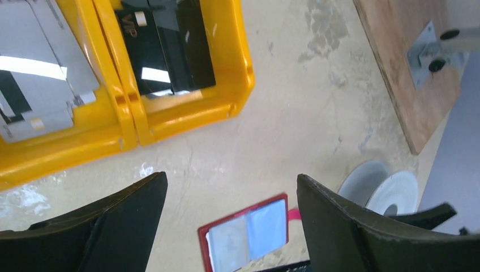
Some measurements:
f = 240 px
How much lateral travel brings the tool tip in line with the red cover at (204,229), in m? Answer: left by 0.049m
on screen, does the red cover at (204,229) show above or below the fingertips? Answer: below
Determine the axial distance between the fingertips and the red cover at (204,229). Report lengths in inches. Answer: approx. 2.2in
